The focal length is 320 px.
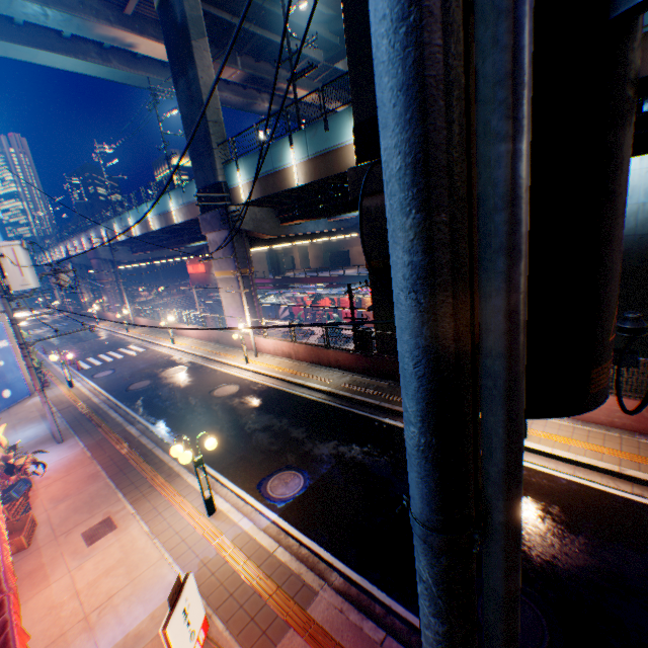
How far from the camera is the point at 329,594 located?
6.08 metres

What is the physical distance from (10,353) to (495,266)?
79.9 feet

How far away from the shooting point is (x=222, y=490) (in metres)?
9.42

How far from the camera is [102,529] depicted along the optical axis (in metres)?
8.38

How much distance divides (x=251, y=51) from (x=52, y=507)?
38646 mm

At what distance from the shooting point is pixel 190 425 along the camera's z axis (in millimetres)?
13312

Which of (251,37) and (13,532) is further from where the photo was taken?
(251,37)

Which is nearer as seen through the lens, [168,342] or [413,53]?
[413,53]

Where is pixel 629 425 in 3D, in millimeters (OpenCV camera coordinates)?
(8583, 2861, 9109)

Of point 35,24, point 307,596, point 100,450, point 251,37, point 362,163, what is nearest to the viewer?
point 307,596

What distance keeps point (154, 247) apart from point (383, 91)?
150ft

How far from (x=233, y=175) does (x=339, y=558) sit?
2125 centimetres

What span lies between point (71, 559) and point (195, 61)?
24.6m

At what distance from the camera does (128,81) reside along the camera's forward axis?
100 ft

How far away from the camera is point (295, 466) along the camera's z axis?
10031 mm

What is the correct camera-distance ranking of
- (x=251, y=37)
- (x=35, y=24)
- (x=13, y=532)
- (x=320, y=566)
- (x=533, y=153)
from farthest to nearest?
(x=251, y=37)
(x=35, y=24)
(x=13, y=532)
(x=320, y=566)
(x=533, y=153)

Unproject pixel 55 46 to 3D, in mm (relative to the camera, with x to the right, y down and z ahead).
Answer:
(-21001, -21713, 25312)

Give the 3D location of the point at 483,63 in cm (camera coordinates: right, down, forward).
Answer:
(38, -63, 78)

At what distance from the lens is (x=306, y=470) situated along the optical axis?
9781 mm

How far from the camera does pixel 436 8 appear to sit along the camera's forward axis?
678 mm

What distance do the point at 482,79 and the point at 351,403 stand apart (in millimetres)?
13054

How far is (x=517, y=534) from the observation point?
3.61 ft

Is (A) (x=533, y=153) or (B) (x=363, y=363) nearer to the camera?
(A) (x=533, y=153)
